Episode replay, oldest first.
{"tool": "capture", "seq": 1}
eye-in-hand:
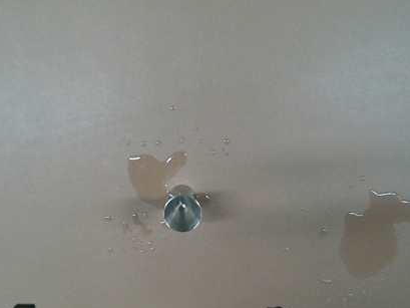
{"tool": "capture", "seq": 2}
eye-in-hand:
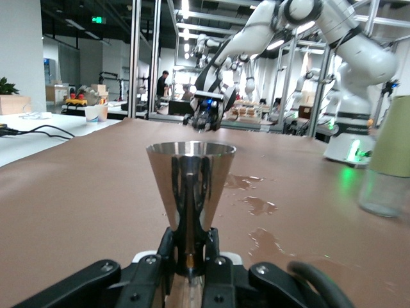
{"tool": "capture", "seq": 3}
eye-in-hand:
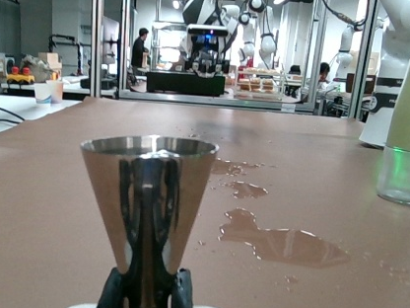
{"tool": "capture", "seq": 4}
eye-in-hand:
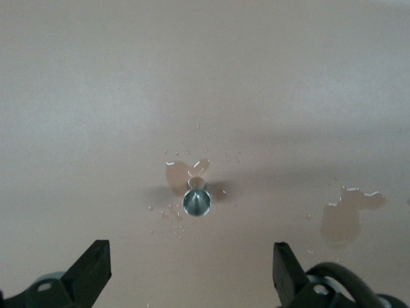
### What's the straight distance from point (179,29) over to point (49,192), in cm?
41.9 centimeters.

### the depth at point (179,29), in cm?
53.9 centimeters.

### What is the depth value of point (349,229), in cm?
60.0 centimeters.

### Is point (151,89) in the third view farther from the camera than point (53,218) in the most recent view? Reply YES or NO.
YES.

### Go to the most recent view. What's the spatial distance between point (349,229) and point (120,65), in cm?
59.0 centimeters.

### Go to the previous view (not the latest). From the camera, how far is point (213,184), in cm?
63.4 centimeters.

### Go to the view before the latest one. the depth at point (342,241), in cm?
46.1 centimeters.

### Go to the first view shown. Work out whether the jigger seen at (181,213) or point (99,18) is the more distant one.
Point (99,18).

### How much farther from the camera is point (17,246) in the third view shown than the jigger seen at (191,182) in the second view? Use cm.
25.4 centimeters.

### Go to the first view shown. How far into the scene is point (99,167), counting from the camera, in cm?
58.7 centimeters.

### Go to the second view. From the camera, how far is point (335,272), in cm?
30.0 centimeters.

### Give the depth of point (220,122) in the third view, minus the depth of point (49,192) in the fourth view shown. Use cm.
76.7 centimeters.

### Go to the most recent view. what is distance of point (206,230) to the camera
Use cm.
58.9 centimeters.

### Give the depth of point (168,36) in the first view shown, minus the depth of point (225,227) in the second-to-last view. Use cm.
11.7 centimeters.

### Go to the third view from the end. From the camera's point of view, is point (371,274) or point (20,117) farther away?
Point (20,117).

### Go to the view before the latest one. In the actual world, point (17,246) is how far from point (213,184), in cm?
33.9 centimeters.

